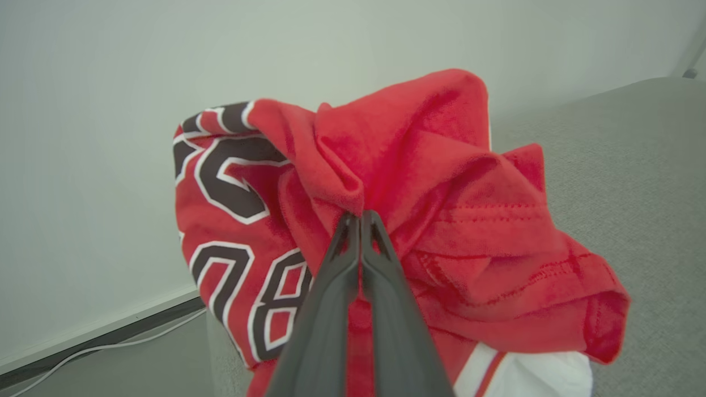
### Does point <306, 39> lie beyond 87 cm of the camera? Yes or no?
No

### Point <97, 167> or the seat @ <638, 163>, which one's closer?
The seat @ <638, 163>

### Give the depth of point <113, 252> relative to the camera. Use centimetres.
44.7 cm

